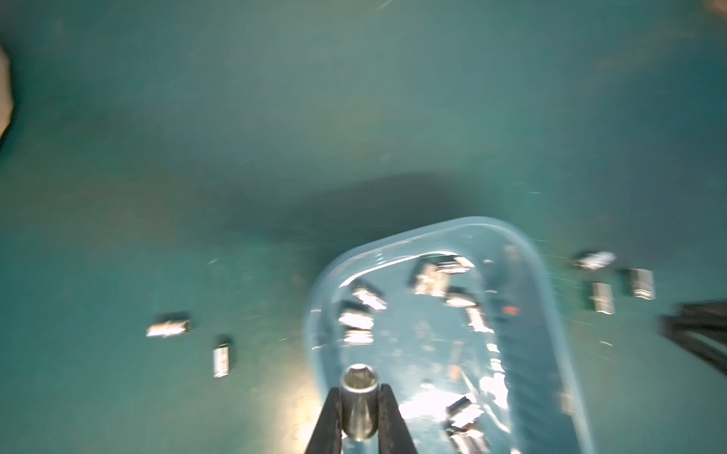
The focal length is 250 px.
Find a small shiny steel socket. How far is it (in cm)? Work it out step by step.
Location: (359, 379)
Edge pixels: (341, 402), (377, 402)
Size in pixels = 377 − 341 = 36 px
Physical size ≈ 1.2 cm
Depth = focal length × physical size / size in pixels = 250 × 1.2 / 36 = 8.3 cm
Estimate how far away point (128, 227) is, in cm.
20.6
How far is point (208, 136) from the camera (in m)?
0.214
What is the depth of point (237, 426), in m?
0.207
